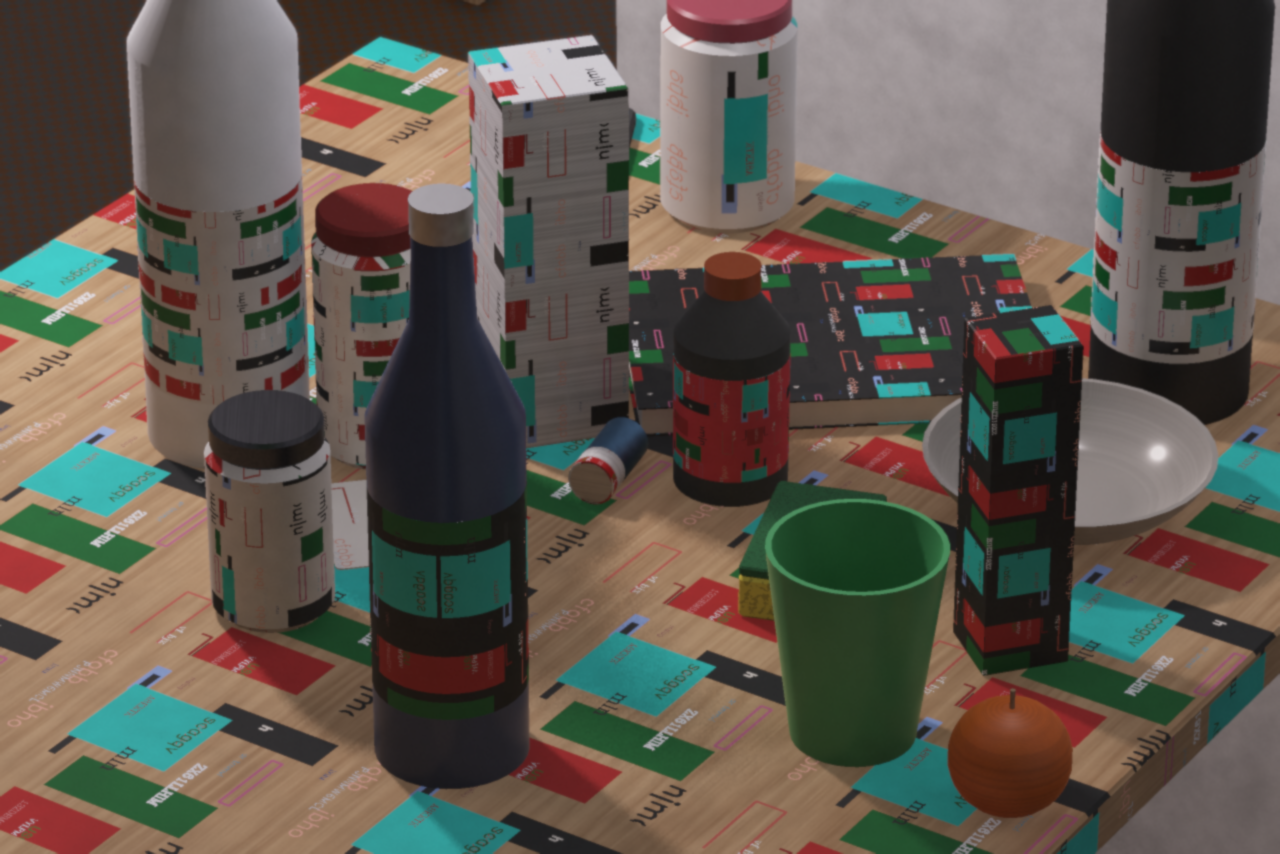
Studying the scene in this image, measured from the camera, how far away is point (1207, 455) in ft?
8.963

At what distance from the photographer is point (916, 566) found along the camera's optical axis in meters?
2.541

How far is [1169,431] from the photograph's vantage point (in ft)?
9.081

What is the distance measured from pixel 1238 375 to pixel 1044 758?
1.381ft

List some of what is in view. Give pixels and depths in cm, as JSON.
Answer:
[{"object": "bottle", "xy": [731, 388], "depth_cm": 271.0}, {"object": "box", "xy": [1017, 488], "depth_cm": 255.4}]

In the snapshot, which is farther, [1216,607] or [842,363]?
[842,363]

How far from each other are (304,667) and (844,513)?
28.6 cm

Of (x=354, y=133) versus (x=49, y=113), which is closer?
(x=354, y=133)

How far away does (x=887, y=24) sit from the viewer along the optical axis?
337.1 cm

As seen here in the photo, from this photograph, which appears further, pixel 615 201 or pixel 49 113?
pixel 49 113

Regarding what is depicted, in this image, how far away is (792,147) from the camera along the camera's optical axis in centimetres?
300.7

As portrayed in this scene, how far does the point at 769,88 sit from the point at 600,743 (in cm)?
54.8

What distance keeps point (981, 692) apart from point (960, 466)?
0.113m

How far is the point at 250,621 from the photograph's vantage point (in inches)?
103.56

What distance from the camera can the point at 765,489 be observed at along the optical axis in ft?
9.015

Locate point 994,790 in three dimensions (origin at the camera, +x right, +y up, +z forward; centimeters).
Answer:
(16.8, -17.2, 246.8)

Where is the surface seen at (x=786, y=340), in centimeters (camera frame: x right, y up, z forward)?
(7.6, 4.5, 271.9)

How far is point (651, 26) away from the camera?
3482 mm
